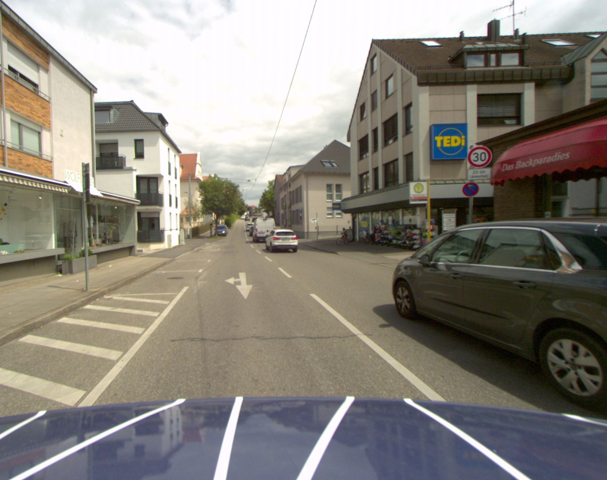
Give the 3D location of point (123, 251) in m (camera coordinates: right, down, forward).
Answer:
(-9.93, 0.68, 16.54)

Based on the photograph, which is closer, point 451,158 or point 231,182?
point 451,158

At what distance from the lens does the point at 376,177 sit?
27.8 meters

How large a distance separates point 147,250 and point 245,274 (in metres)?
15.6

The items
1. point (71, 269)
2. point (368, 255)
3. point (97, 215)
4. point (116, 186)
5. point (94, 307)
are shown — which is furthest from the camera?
point (116, 186)

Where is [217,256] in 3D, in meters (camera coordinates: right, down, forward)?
(-5.76, 1.10, 20.72)

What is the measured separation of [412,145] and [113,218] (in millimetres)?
18501

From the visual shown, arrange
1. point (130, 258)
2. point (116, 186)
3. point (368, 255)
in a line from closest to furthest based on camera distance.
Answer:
point (130, 258)
point (368, 255)
point (116, 186)

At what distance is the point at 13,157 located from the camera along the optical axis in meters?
10.8

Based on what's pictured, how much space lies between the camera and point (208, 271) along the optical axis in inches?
535

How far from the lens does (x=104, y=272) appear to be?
38.2 ft

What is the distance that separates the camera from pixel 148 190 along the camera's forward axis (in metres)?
25.6

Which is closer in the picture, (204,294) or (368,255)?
(204,294)

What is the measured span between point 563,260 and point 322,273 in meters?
9.45

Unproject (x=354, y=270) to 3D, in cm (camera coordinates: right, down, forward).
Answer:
(190, 123, 1402)

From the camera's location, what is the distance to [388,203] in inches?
889

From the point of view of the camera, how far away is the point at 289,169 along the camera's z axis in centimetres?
5235

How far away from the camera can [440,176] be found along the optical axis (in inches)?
825

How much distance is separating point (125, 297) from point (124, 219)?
449 inches

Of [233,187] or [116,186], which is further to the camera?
[233,187]

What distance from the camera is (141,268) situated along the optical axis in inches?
519

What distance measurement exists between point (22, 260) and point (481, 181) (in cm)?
1320

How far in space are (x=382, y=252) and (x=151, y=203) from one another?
56.6ft
